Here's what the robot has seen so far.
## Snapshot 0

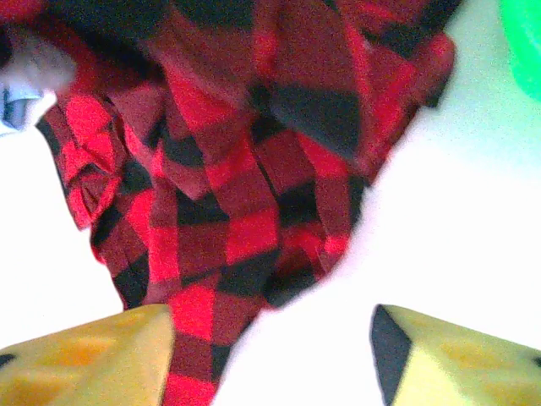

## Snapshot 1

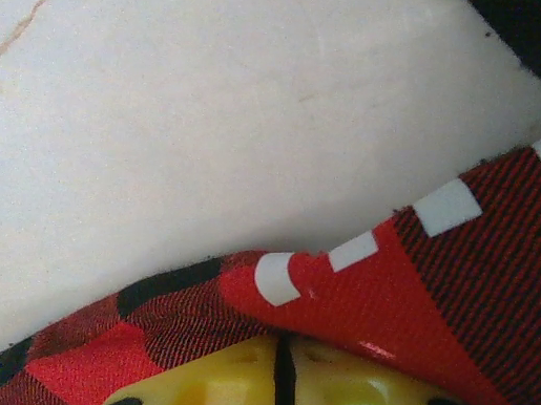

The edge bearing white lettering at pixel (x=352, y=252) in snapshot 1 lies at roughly 71 mm from the camera.
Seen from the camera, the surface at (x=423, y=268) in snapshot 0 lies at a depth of 227 mm.
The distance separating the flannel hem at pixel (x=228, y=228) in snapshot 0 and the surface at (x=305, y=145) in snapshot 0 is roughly 80 mm.
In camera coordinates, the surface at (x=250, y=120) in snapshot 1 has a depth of 83 mm.
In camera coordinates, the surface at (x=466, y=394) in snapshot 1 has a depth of 64 mm.
